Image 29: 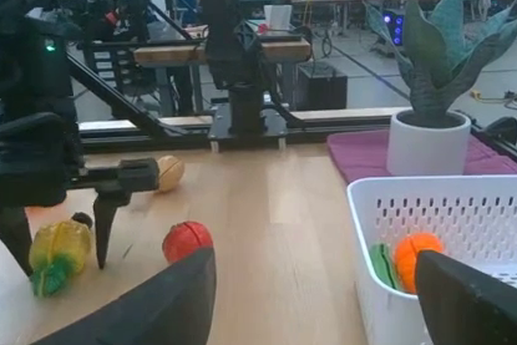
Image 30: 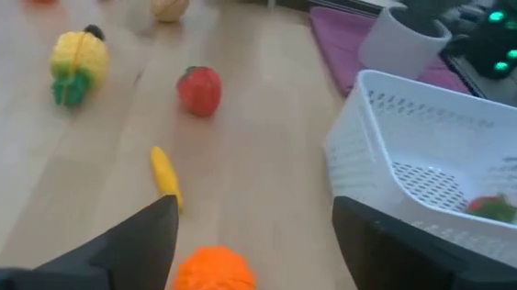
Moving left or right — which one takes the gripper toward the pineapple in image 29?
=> left
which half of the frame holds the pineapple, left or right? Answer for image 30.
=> left
